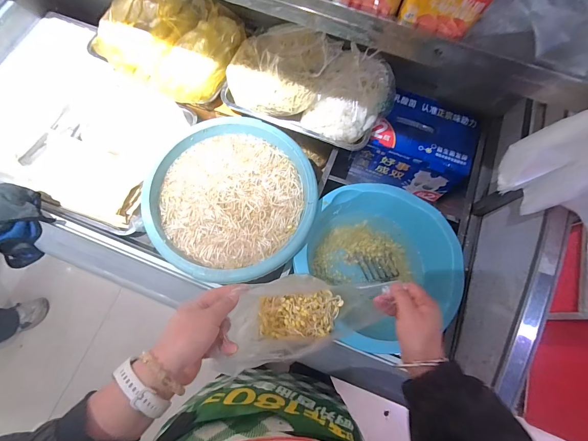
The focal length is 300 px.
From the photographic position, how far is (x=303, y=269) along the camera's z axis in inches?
24.31

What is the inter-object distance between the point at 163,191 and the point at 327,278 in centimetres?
45.5

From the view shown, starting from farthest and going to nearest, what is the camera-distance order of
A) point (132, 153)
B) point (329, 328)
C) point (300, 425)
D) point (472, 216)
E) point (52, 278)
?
point (52, 278) > point (132, 153) > point (472, 216) > point (329, 328) > point (300, 425)

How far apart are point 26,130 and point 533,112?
1374 millimetres

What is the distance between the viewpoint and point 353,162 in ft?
3.060

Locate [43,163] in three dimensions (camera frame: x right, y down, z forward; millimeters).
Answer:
(-664, -150, 783)

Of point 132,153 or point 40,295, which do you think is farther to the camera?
point 40,295

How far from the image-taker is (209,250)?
0.645 meters

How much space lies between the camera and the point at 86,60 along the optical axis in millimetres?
971

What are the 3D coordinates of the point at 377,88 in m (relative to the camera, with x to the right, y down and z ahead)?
(0.198, -0.313, 0.703)

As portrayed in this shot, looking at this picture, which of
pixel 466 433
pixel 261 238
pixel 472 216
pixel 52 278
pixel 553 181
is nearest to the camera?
pixel 466 433

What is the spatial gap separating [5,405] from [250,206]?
132.0 cm

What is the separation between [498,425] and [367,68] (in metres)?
0.710

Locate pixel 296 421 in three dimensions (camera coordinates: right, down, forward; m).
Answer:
(0.004, 0.268, 0.393)

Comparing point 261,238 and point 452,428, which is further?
point 261,238

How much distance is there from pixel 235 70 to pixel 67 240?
0.549 metres

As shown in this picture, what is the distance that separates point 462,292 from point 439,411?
15.86 inches

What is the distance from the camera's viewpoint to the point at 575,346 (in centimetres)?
100.1

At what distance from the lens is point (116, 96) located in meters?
1.032

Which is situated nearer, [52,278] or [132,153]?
[132,153]

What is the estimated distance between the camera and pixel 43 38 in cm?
92.4

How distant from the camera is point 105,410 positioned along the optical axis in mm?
272

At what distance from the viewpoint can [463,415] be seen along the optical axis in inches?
12.81
